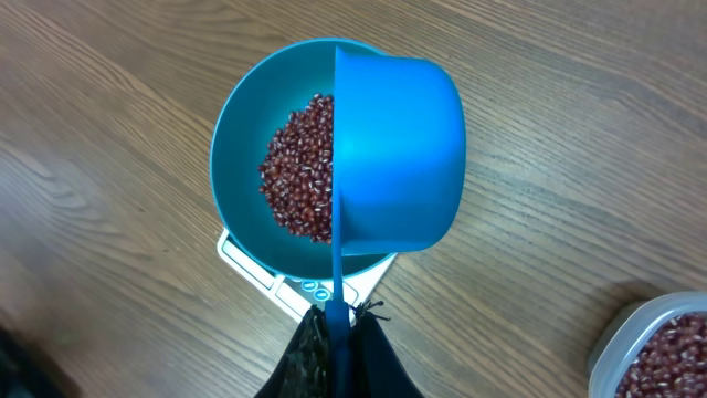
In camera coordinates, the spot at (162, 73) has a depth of 0.410m.
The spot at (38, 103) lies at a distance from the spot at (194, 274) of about 0.323m.
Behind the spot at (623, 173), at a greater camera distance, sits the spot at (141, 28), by 0.137m.
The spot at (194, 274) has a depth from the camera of 0.384m.
